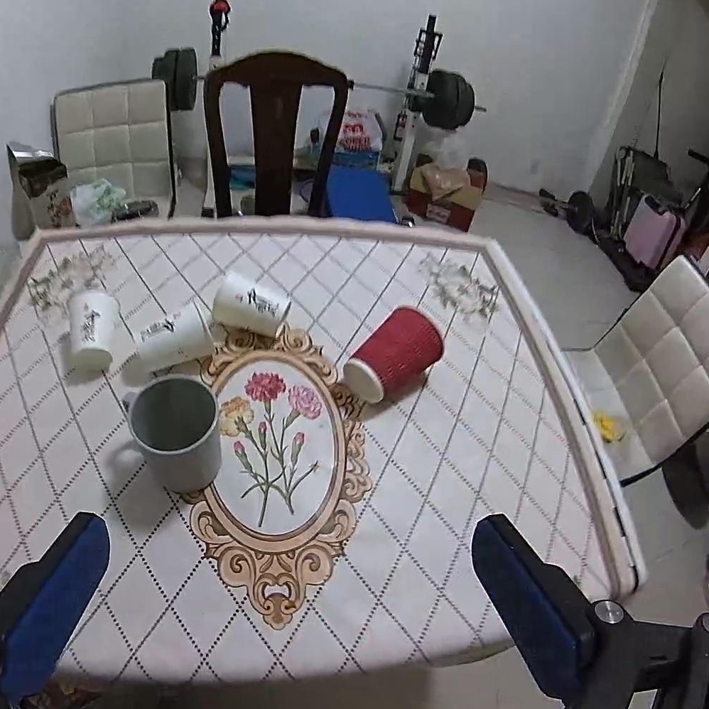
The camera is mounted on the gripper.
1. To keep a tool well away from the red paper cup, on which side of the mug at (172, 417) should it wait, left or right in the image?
left
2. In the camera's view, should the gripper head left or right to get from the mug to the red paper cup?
right
